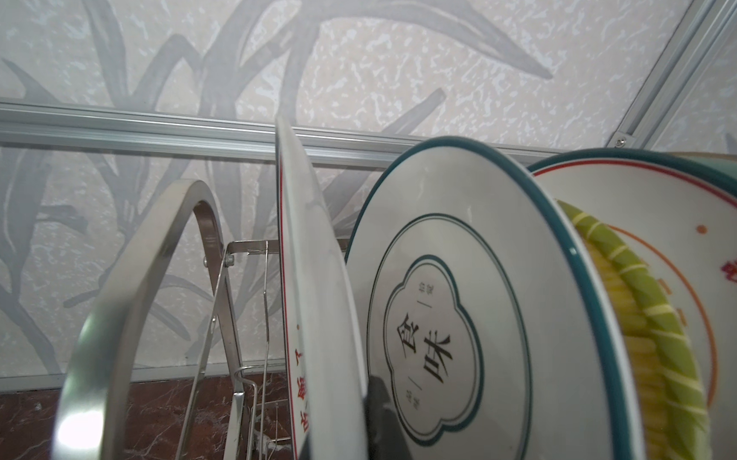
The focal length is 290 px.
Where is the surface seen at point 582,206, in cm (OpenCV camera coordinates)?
(13.0, -1.4, 18.5)

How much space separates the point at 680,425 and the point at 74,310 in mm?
604

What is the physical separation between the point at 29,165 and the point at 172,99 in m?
0.172

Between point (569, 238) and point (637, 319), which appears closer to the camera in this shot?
point (569, 238)

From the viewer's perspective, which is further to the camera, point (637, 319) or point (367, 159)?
point (367, 159)

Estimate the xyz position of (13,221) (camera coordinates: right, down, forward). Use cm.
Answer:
(-41.6, -0.9, 31.0)

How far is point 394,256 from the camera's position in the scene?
192 millimetres

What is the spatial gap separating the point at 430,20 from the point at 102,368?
0.353 m

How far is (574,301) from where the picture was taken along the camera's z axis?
7.6cm

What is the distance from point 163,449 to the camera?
1.253 ft

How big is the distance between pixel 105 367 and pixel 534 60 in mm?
435

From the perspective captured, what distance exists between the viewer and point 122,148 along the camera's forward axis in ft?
0.890

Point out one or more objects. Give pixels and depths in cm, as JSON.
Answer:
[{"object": "yellow plate", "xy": [643, 322], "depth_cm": 11.1}, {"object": "teal-rimmed white plate", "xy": [461, 278], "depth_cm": 13.3}]

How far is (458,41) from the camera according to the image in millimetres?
314

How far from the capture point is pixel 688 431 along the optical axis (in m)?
0.096

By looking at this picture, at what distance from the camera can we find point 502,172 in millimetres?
99

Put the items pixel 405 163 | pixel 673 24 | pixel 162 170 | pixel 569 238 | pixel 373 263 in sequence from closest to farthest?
pixel 569 238 < pixel 405 163 < pixel 373 263 < pixel 162 170 < pixel 673 24

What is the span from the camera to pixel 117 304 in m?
0.089
